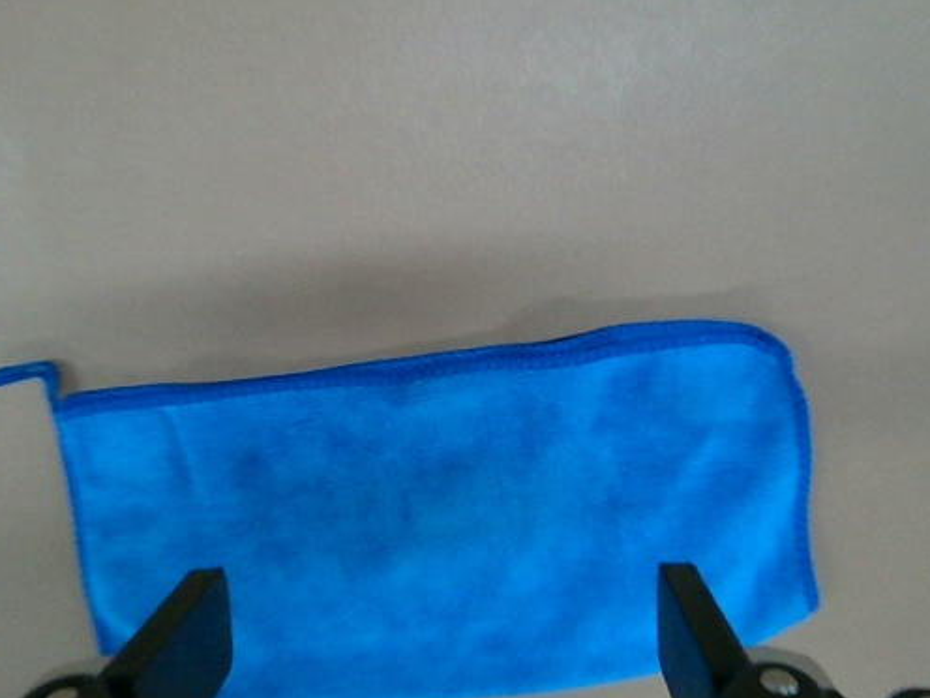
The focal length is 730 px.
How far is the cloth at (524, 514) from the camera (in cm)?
27.6
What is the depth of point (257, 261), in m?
0.263
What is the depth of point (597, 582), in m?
0.274
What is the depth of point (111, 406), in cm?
26.3
